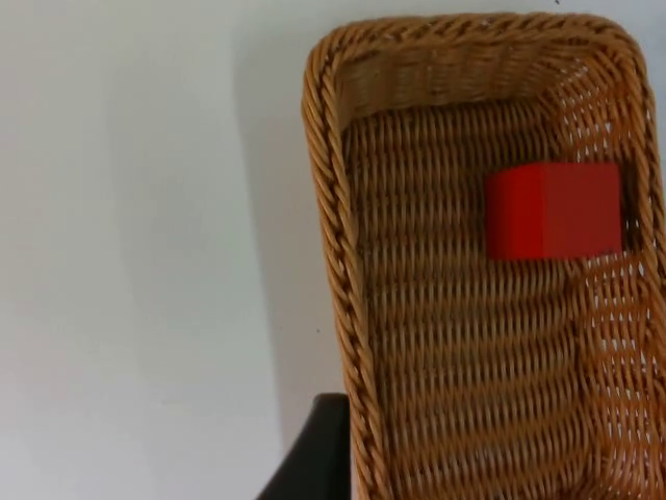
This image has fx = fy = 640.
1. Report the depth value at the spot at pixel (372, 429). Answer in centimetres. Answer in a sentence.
Seen from the camera, the spot at pixel (372, 429) lies at a depth of 29.3 cm.
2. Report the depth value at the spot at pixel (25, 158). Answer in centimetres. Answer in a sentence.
Seen from the camera, the spot at pixel (25, 158) lies at a depth of 32.0 cm.
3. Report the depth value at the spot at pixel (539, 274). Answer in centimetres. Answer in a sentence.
Seen from the camera, the spot at pixel (539, 274) lies at a depth of 37.6 cm.
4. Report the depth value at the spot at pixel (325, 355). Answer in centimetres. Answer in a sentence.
Seen from the camera, the spot at pixel (325, 355) lies at a depth of 35.2 cm.
